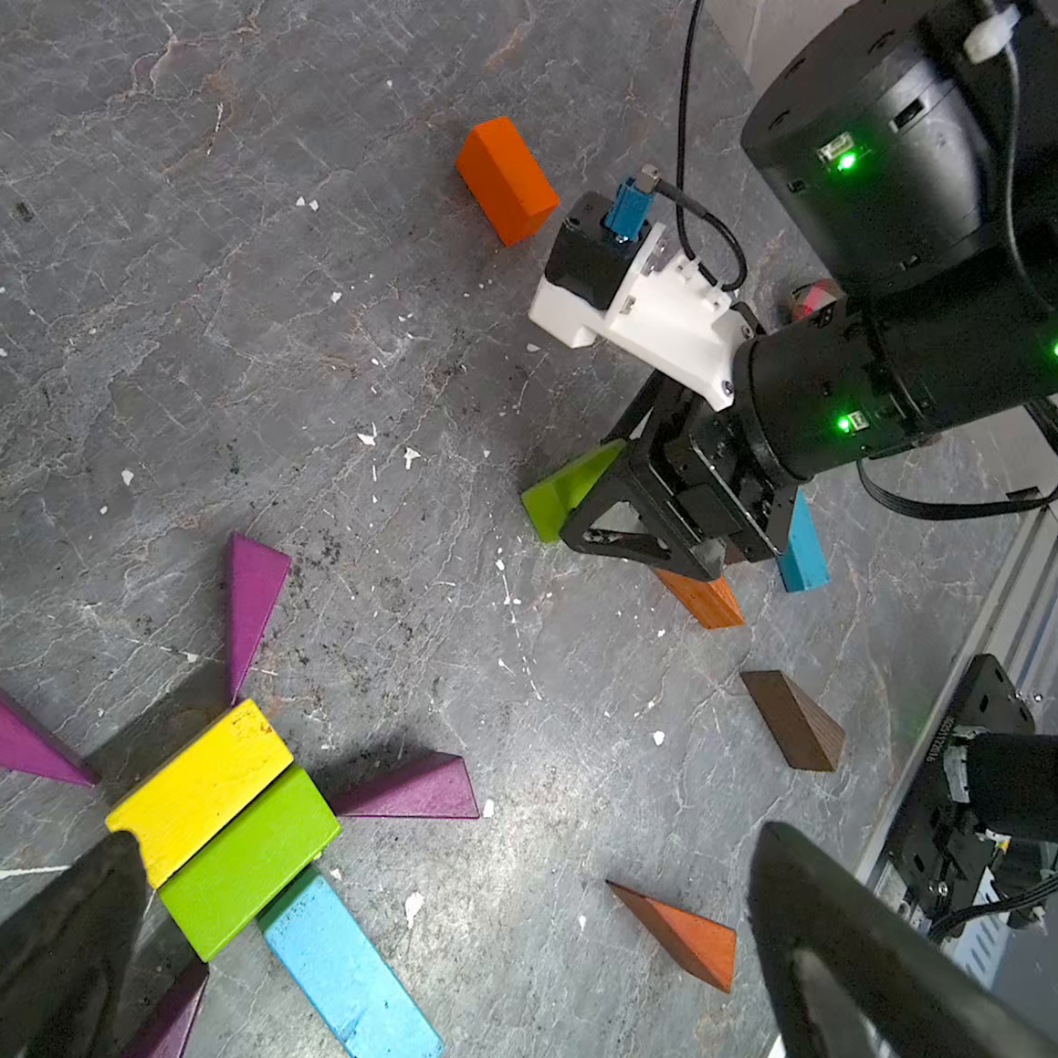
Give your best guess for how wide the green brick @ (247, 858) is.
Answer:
around 3.0 cm
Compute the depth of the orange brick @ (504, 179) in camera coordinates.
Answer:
around 35.6 cm
